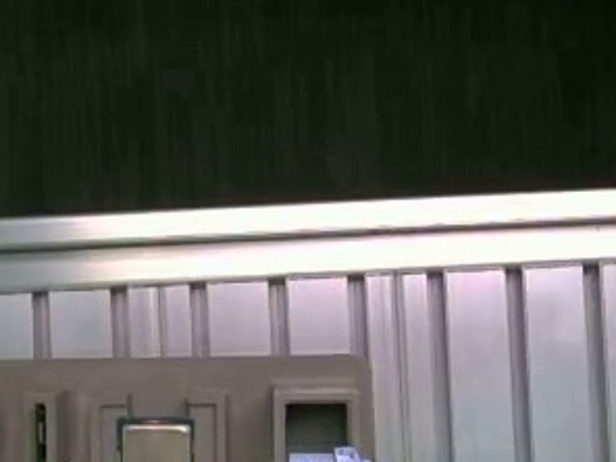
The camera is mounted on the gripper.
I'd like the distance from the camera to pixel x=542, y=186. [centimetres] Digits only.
127.2

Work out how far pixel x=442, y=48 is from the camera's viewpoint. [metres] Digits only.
1.282

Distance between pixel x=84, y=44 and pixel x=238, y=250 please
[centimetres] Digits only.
95.2

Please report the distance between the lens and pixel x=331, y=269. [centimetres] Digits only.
41.7

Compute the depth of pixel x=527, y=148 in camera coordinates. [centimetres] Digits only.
127.4

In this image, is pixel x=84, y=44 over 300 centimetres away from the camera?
No.

